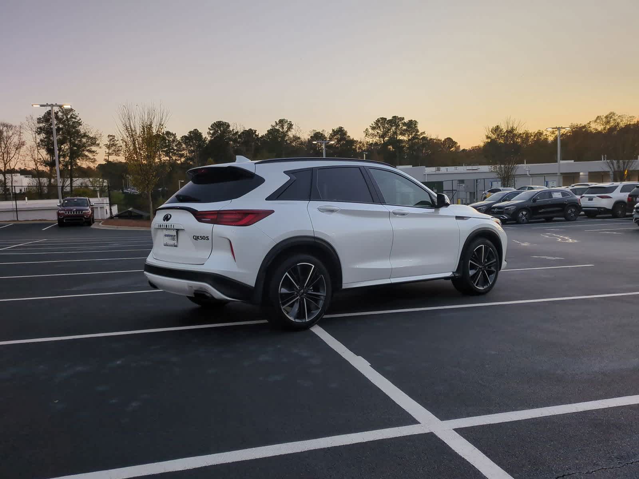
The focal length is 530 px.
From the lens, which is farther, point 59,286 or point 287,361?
point 59,286

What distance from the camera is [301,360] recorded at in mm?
4773

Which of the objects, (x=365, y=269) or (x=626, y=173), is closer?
(x=365, y=269)

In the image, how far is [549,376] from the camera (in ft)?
14.1

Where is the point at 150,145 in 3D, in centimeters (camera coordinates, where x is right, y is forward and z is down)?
(-1008, 3189, -564)

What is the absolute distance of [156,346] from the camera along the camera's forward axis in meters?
5.28

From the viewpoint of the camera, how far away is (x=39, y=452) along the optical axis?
10.3ft

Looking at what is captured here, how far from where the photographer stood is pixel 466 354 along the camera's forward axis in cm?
490

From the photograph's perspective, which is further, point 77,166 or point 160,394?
point 77,166

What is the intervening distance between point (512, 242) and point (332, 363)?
12.8 m

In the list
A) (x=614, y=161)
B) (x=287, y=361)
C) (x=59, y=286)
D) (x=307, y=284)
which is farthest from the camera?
(x=614, y=161)

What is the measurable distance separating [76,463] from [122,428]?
0.46m

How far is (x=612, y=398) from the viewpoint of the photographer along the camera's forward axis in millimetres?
3848

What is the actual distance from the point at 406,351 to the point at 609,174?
277 ft

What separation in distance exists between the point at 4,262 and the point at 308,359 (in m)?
10.9

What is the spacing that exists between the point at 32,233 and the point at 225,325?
2283 centimetres

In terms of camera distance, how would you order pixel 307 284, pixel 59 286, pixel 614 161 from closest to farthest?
1. pixel 307 284
2. pixel 59 286
3. pixel 614 161

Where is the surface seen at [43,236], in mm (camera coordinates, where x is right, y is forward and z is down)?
(-11741, 22734, -128)

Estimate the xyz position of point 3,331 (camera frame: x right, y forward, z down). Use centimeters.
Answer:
(-355, 600, 103)

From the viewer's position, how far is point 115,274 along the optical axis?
34.0 feet

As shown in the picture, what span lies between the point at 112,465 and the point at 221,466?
0.61 metres

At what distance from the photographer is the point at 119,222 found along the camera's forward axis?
1232 inches

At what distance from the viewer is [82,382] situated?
14.0 ft
